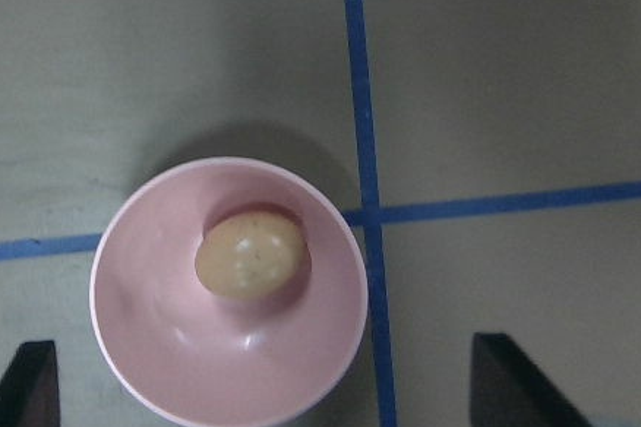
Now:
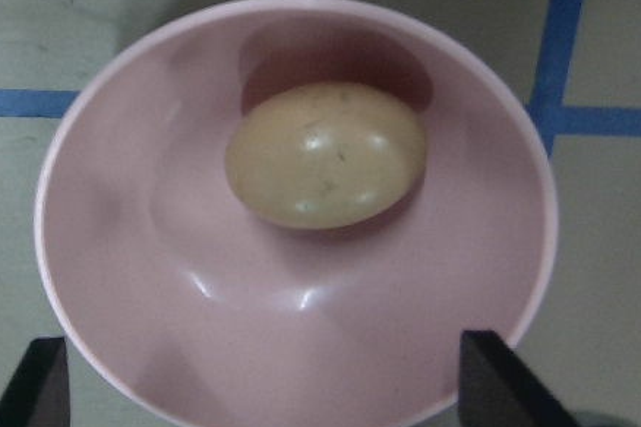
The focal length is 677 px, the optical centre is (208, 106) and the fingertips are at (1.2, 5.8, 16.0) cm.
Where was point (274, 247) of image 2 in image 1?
[227, 315]
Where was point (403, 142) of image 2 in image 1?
[288, 241]
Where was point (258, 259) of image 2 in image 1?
[218, 323]
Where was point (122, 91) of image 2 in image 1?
[130, 223]
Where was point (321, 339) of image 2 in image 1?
[257, 364]
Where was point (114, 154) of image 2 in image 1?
[129, 265]
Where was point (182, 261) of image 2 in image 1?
[173, 327]
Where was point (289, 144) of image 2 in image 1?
[229, 251]
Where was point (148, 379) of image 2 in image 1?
[161, 399]
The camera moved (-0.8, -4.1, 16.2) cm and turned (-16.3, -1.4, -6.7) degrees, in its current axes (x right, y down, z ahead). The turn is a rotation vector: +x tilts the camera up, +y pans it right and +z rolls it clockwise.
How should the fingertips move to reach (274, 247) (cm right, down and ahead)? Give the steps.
Match in image 1: (227, 315)
Lens distortion: small
Corrected for the turn = (227, 315) rotated by (16.3, 1.4, 6.7) degrees = (230, 118)
Shift in y = 118 - 247 = -129 px
Pixels from centre = 118 - 106 = 12 px
Depth = (focal length · move down - pixels from centre · move ahead) / shift = (677 · (-4.1) - 12 · 16.2) / (-129) = (-2775.7 - 194.4) / (-129) = -2970.1 / (-129) = 23.0 cm
Right of the camera = (x - centre x) · depth / focal length = (274 - 208) · 23.0 / 677 = 2.2 cm
Down from the camera = (y - centre y) · depth / focal length = (247 - 106) · 23.0 / 677 = 4.8 cm
From the fingertips = (right, down, depth) - fingertips = (2.2, 4.8, 23.0) - (1.2, 5.8, 16.0) = (1.0, -1.0, 7.0) cm
Is that point where the fingertips would close? no
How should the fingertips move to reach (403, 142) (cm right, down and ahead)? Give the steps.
Match in image 1: (288, 241)
Lens distortion: small
Corrected for the turn = (288, 241) rotated by (16.3, 1.4, 6.7) degrees = (298, 56)
Shift in x = 298 - 403 = -105 px
Pixels from centre = 298 - 208 = 90 px
Depth = (focal length · move right - pixels from centre · move ahead) / shift = (677 · (-0.8) - 90 · 16.2) / (-105) = (-541.6 - 1458) / (-105) = -1999.6 / (-105) = 19.0 cm
Right of the camera = (x - centre x) · depth / focal length = (403 - 208) · 19.0 / 677 = 5.5 cm
Down from the camera = (y - centre y) · depth / focal length = (142 - 106) · 19.0 / 677 = 1.0 cm
From the fingertips = (right, down, depth) - fingertips = (5.5, 1.0, 19.0) - (1.2, 5.8, 16.0) = (4.3, -4.8, 3.0) cm
Is that point where the fingertips would close? no
